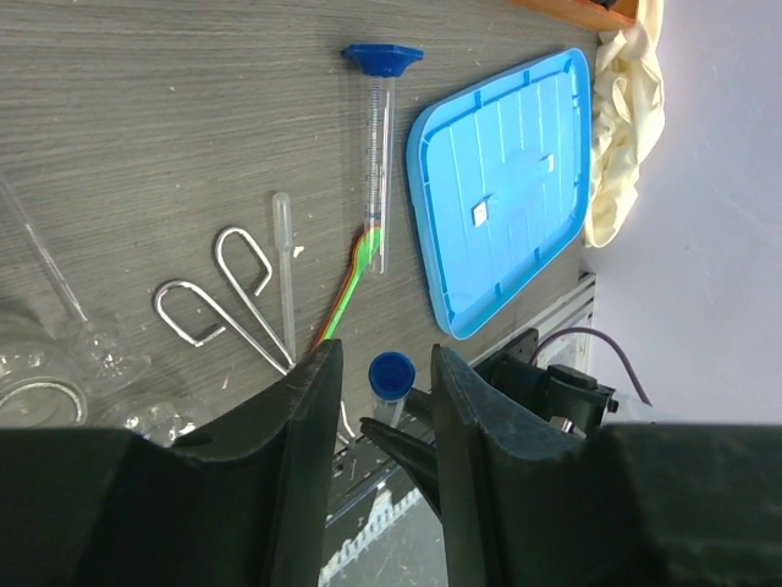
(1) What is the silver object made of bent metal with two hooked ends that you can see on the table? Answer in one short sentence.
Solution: It is a pair of metal tongs.
(2) Okay, the blue cap at (391, 372) versus the blue-based cylinder at (380, 147): which one's closer to the camera?
Solution: Closer: the blue cap
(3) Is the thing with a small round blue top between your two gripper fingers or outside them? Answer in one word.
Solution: Between
(4) open gripper how much for the blue cap at (391, 372)?
Solution: Best guess: 0.013 metres.
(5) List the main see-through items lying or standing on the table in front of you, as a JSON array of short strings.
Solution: ["graduated cylinder", "plastic pipette", "round glass container", "glass tube with a bulb end"]
